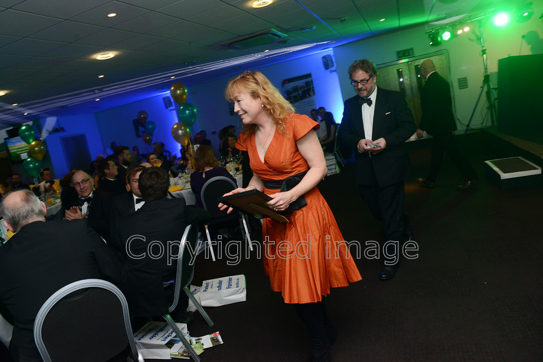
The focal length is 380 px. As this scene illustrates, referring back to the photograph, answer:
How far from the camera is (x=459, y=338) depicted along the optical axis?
7.00 feet

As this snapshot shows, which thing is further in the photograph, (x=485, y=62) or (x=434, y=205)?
(x=485, y=62)

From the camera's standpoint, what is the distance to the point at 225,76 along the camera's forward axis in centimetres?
1236

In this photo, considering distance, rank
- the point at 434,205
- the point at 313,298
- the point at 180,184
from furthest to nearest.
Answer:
1. the point at 180,184
2. the point at 434,205
3. the point at 313,298

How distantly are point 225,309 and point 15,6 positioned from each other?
3.12 metres

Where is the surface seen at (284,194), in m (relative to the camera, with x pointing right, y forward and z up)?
(0.06, 1.78, -0.06)

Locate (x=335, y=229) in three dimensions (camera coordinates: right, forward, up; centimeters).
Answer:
(34, 203, -26)

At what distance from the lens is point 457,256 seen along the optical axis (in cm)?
316

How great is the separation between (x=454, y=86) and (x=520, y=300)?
28.8 ft

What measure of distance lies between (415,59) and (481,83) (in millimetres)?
1761

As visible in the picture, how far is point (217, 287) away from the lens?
3256 millimetres

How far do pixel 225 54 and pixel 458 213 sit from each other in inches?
223

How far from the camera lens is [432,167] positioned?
5445 mm

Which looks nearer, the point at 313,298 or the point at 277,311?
the point at 313,298

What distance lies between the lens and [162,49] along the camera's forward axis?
20.2 feet

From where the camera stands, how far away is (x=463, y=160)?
5.02m

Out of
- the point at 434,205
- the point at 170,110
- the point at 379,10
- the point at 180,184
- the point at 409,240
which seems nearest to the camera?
the point at 409,240

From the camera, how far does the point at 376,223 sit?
4406mm

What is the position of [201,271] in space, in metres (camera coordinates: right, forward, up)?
(-0.75, 4.05, -0.96)

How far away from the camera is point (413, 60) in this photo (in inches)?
398

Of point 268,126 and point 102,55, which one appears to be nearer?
point 268,126

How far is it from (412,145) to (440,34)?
2809 millimetres

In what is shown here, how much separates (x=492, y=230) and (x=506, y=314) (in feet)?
4.80
